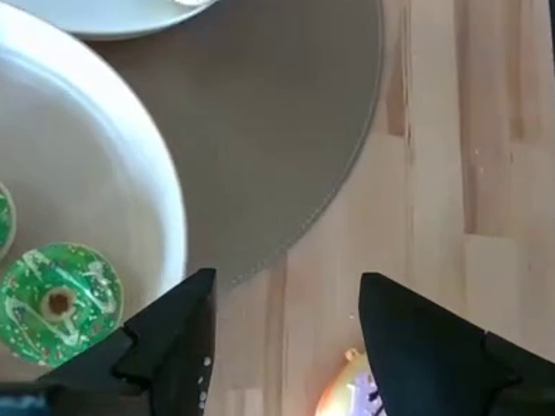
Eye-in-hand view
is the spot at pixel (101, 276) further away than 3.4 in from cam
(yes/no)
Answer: yes
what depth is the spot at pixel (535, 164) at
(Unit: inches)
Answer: 13.2 in
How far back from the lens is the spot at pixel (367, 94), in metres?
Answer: 0.285 m
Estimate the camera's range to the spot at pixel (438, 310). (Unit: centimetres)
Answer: 8.6 cm
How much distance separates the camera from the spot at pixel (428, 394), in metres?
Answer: 0.076 m
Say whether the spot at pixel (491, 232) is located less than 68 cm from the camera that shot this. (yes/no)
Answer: yes
